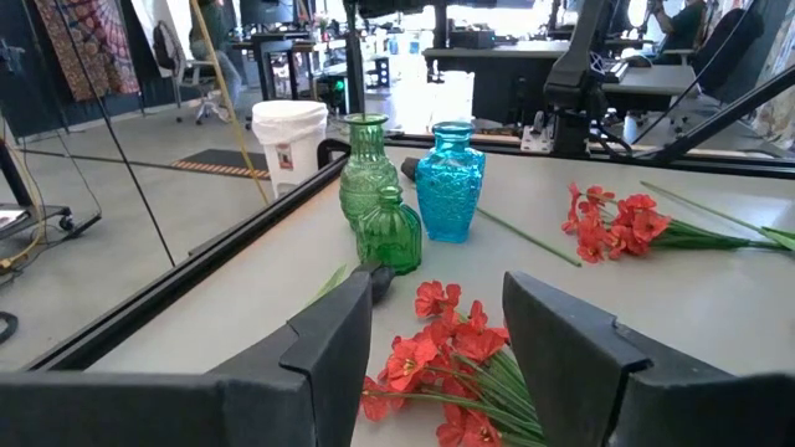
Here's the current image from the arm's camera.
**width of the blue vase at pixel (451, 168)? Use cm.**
7.1 centimeters

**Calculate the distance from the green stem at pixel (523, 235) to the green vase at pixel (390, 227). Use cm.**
17.3 centimeters

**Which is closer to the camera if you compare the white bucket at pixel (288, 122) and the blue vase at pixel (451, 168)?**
The blue vase

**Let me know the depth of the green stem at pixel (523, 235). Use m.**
0.472 meters

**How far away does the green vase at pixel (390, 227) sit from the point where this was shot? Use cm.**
39.4 centimeters

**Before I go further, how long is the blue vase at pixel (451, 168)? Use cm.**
13.4 centimeters

